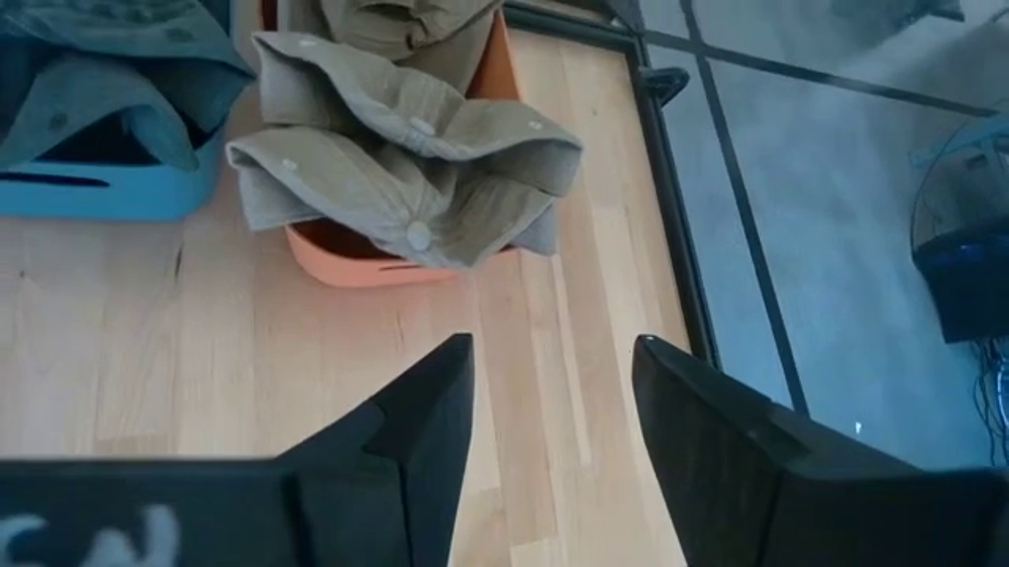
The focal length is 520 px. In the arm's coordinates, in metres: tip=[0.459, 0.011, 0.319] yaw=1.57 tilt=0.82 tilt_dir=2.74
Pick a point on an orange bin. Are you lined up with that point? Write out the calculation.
Orange bin: at (338, 257)
Spot straight below the gripper: (349, 453)
Gap right in the image ≈ -0.034 m
Gap up in the image ≈ 0.109 m
Image right, in the arm's axes = (cos(yaw), sin(yaw)) = (cos(1.57), sin(1.57)) = (0.001, 1.000)
Image up, in the arm's axes = (-sin(yaw), cos(yaw)) = (-1.000, 0.001)
Move = gap right · image right + gap up · image up = -0.034 · (0.001, 1.000) + 0.109 · (-1.000, 0.001) = (-0.109, -0.034) m
Goal = tip + move = (0.459, 0.011) + (-0.109, -0.034) = (0.350, -0.023) m
Length of the move = √((-0.109)² + (-0.034)²) = 0.114 m
Lined up (within 0.02 m)? 0.114 ≥ 0.02, so no
